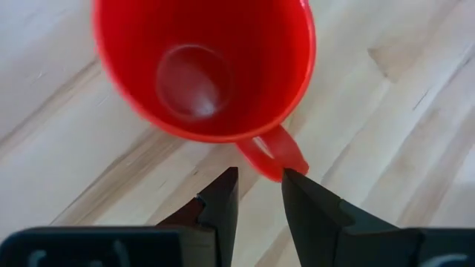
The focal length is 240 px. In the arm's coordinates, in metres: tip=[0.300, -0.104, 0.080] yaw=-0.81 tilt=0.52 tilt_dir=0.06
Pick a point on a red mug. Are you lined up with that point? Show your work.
Red mug: pixel (208, 59)
Going straight down, the gripper lands at: (217, 165)
Gap right in the picture ≈ -0.010 m
Gap up in the picture ≈ 0.075 m
Picture right, in the arm's axes = (cos(yaw), sin(yaw)) = (cos(-0.81), sin(-0.81)) = (0.689, -0.724)
Picture up, in the arm's axes = (-sin(yaw), cos(yaw)) = (0.724, 0.689)
Move = gap right × picture right + gap up × picture up = -0.010 × (0.689, -0.724) + 0.075 × (0.724, 0.689) = (0.047, 0.059) m
Target = tip + move = (0.300, -0.104) + (0.047, 0.059) = (0.347, -0.045) m
Distance to move = √(0.047² + 0.059²) = 0.075 m
Lined up (within 0.02 m)? 0.075 ≥ 0.02, so no
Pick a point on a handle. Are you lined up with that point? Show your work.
Handle: pixel (277, 140)
Going straight down, the gripper lands at: (217, 165)
Gap right in the picture ≈ 0.012 m
Gap up in the picture ≈ 0.017 m
Picture right, in the arm's axes = (cos(yaw), sin(yaw)) = (cos(-0.81), sin(-0.81)) = (0.689, -0.724)
Picture up, in the arm's axes = (-sin(yaw), cos(yaw)) = (0.724, 0.689)
Move = gap right × picture right + gap up × picture up = 0.012 × (0.689, -0.724) + 0.017 × (0.724, 0.689) = (0.021, 0.003) m
Target = tip + move = (0.300, -0.104) + (0.021, 0.003) = (0.321, -0.101) m
Distance to move = √(0.021² + 0.003²) = 0.021 m
Lined up (within 0.02 m)? 0.021 ≥ 0.02, so no
